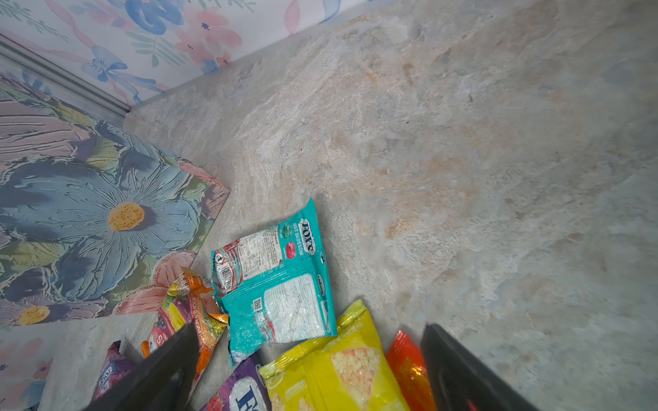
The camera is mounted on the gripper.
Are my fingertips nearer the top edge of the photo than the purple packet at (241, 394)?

Yes

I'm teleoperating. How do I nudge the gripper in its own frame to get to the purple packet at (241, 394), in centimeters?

7.3 cm to the left, then 19.2 cm down, then 7.4 cm forward

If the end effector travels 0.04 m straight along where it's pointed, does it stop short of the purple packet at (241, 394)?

Yes

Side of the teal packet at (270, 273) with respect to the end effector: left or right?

Left

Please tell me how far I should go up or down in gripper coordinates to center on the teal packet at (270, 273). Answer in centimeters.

9.3 cm down

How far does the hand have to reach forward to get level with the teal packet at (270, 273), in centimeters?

14.0 cm

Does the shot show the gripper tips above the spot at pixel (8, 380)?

Yes

